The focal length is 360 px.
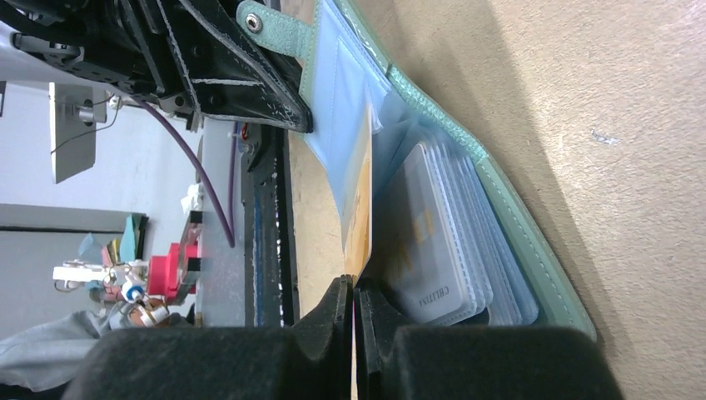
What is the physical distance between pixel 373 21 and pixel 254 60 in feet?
0.25

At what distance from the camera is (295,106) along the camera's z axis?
0.20 m

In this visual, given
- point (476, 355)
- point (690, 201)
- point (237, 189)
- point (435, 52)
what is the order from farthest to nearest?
point (237, 189) → point (435, 52) → point (690, 201) → point (476, 355)

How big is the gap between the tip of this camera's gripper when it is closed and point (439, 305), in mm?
49

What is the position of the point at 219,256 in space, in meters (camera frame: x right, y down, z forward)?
(-0.225, 0.084, 0.580)

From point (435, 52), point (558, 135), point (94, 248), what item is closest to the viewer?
point (558, 135)

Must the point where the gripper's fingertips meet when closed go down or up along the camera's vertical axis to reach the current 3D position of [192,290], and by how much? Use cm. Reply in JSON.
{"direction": "down", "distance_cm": 18.6}

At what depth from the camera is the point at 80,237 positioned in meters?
2.49

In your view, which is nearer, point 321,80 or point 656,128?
point 656,128

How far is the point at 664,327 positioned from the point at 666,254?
17 mm

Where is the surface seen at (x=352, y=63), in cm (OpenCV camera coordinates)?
(-0.3, -5.4, 13.8)

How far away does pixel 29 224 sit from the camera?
237.0 cm

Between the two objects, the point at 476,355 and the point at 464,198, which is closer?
the point at 476,355

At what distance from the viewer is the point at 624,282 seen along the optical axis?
90mm

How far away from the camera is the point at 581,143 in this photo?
10.2 cm

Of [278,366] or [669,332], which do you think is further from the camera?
[669,332]

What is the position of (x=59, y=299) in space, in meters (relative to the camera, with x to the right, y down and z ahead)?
(-1.976, 0.628, 2.352)

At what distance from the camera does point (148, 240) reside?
100.21 inches

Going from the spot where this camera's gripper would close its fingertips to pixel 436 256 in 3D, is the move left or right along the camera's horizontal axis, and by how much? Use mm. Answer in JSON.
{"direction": "right", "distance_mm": 25}

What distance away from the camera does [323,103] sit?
179 millimetres

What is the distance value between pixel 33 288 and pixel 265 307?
2.85m

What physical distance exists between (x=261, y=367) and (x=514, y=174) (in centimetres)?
11.1

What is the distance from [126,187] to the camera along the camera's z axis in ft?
8.51

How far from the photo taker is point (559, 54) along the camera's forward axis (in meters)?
0.11

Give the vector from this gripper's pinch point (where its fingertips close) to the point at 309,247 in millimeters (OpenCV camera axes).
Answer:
(-36, -3, 129)

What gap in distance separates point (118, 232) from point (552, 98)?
9.913ft

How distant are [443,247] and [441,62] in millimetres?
92
